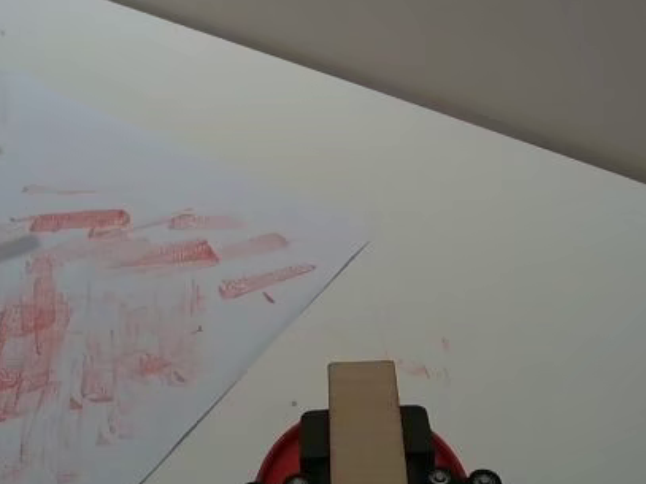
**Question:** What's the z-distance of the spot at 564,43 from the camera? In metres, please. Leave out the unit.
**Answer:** 0.337

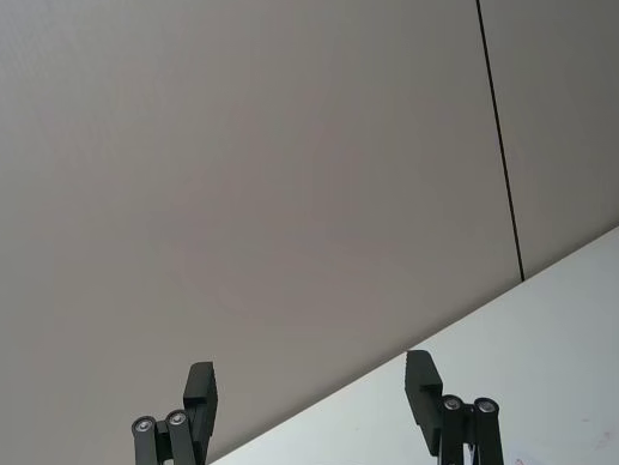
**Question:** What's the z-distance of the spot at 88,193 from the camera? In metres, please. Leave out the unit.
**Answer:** 0.333

